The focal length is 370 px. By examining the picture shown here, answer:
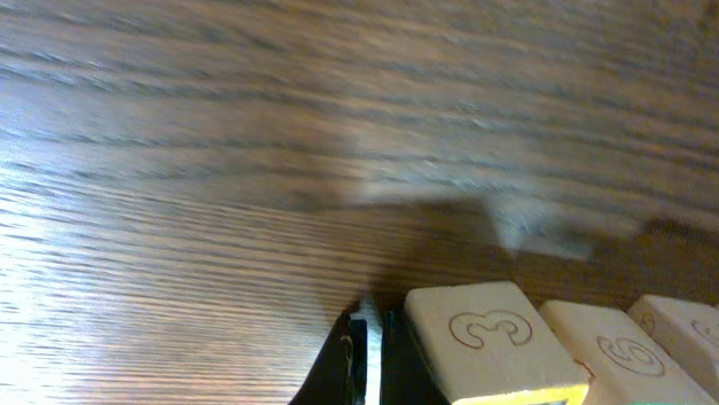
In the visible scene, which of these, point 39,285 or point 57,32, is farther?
point 39,285

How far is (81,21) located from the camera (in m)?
0.058

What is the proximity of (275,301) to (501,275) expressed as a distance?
2.27 inches

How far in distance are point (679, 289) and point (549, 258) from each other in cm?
4.9

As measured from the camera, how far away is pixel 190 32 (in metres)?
0.060

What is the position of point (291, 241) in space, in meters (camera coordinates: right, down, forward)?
(-0.015, 0.009, 0.082)

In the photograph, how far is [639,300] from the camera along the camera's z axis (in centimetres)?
10.8

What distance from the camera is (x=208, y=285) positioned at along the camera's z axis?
0.278ft

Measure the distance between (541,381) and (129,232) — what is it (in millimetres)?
89

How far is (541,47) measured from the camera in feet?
0.228

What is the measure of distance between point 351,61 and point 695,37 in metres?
0.069

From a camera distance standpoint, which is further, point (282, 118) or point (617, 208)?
point (617, 208)

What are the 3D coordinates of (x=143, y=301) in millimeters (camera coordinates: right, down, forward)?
(-49, 22, 84)

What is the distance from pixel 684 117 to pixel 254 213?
3.78 inches

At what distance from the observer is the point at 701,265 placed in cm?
10.5

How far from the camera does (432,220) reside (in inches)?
3.33

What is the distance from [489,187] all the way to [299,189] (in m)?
0.041

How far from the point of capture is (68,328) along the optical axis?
3.34 inches

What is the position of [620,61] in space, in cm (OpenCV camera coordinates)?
(5.2, -2.8, 7.3)

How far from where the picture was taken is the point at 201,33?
0.061m
